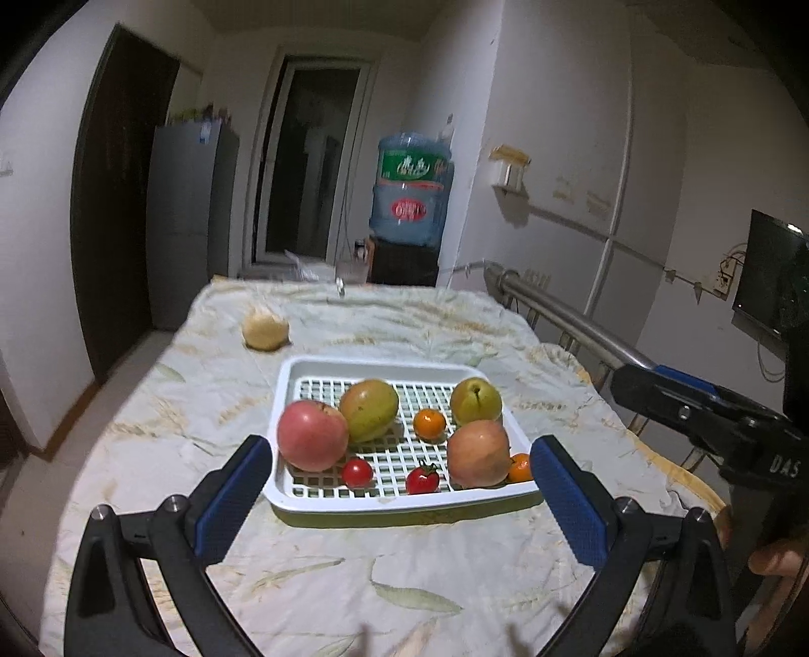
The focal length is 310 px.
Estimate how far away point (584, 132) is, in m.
0.780
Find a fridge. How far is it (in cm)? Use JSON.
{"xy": [192, 167], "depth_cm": 133.8}
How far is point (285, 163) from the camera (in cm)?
219.9
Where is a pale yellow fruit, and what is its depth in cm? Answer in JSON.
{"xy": [265, 331], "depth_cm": 48.6}
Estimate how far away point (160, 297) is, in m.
1.665
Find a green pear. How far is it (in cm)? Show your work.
Position in the image: (476, 400)
Edge pixels: (450, 404), (500, 395)
Span in the image = √((500 - 450)² + (404 - 395)²) = 51 px
Physical span ≈ 6.6 cm
Distance = focal length × physical span / span in the image = 310 × 6.6 / 51 = 40.1 cm
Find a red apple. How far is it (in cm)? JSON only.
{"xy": [313, 432], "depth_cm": 27.3}
